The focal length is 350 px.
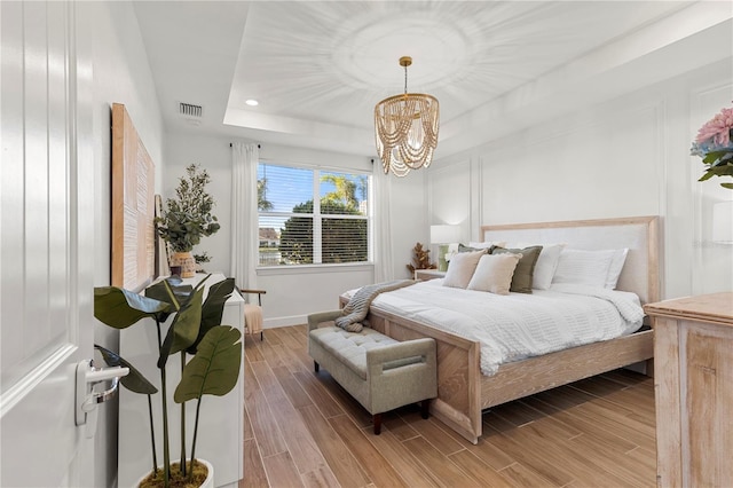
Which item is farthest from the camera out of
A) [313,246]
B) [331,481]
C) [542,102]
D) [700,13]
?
[313,246]

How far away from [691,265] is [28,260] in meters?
3.96

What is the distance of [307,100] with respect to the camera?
386 cm

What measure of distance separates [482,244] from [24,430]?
405 cm

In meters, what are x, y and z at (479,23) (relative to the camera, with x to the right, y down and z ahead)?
(0.82, -1.60, 2.51)

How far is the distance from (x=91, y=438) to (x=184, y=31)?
2430mm

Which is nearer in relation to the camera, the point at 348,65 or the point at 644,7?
the point at 644,7

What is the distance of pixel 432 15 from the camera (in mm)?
2414

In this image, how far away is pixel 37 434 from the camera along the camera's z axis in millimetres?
458

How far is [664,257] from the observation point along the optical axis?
3.03m

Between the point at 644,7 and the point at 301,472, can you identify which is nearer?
the point at 301,472

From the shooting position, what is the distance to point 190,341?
3.72ft

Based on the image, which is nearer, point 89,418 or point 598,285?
point 89,418

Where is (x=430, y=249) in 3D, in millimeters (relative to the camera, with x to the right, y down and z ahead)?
(1084, 88, 5914)

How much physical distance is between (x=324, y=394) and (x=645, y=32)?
3650 mm

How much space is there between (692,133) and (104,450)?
435cm

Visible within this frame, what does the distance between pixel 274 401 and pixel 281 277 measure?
2440mm

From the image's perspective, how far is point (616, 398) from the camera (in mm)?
2580

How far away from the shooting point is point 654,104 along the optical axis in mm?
3100

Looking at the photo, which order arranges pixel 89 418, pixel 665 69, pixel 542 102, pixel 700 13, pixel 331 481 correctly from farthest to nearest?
pixel 542 102, pixel 665 69, pixel 700 13, pixel 331 481, pixel 89 418

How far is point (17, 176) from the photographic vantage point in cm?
44

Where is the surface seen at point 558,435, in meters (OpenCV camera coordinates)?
(1.15, 1.15, 2.08)

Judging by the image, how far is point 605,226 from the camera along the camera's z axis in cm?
341
